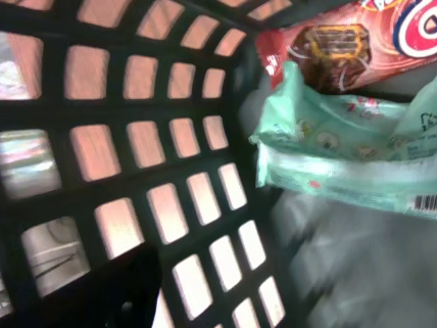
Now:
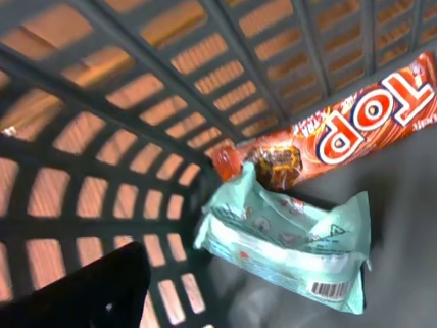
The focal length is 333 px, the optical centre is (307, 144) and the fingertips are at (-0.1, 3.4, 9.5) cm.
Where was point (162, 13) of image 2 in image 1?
out of view
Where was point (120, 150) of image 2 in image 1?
[116, 6]
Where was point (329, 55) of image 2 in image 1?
out of view
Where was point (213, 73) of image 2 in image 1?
out of view
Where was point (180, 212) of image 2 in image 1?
[221, 91]
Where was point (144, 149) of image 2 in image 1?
[155, 7]
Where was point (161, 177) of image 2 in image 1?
[190, 46]
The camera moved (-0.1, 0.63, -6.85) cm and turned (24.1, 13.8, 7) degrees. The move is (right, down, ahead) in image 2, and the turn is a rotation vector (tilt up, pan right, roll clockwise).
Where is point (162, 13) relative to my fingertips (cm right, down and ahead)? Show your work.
In image 1: out of view, so can't triangulate
Estimated depth ~ 13.1 cm
Right of the camera = (x - centre x) * depth / focal length = (162 - 307) * 13.1 / 333 = -5.7 cm
Down from the camera = (y - centre y) * depth / focal length = (13 - 144) * 13.1 / 333 = -5.2 cm
Offset = (right, down, depth) - fingertips = (-5.7, -5.2, 13.1) - (-0.1, 3.4, 9.5) = (-5.6, -8.6, 3.6) cm
Between the fingers? no
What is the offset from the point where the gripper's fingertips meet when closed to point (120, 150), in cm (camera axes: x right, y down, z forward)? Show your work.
In image 1: (116, 6)
Lens distortion: small
Corrected for the turn = (116, 6) rotated by (-24.1, -13.8, -7) degrees = (0, 174)
Shift in x = 0 - 120 = -120 px
Pixels from centre = 0 - 307 = -307 px
Depth = (focal length * move right - pixels from centre * move ahead) / shift = (333 * (-0.1) - (-307) * (-6.85)) / (-120) = (-33.3 - 2102.95) / (-120) = -2136.25 / (-120) = 17.8 cm
Right of the camera = (x - centre x) * depth / focal length = (120 - 307) * 17.8 / 333 = -10.0 cm
Down from the camera = (y - centre y) * depth / focal length = (150 - 144) * 17.8 / 333 = 0.3 cm
Offset = (right, down, depth) - fingertips = (-10.0, 0.3, 17.8) - (-0.1, 3.4, 9.5) = (-9.9, -3.1, 8.3) cm
Between the fingers? no
